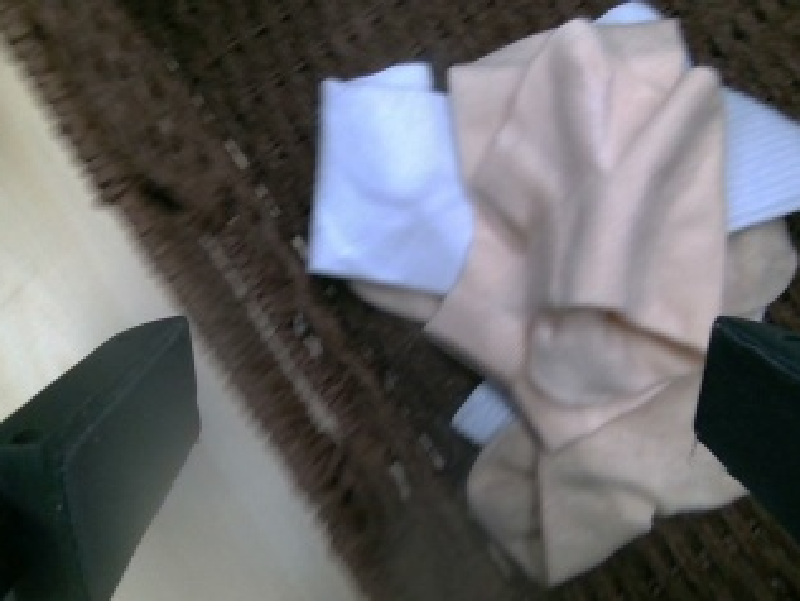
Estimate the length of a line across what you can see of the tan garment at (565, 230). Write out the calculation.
Actual span ≈ 8.2 cm
Opposite edges: (478, 224), (722, 243)
Span in the image = √((722 − 478)² + (243 − 224)²) = 245 px
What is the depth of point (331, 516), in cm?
12.7
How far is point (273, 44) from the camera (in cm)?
23.9
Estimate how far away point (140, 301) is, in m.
0.244
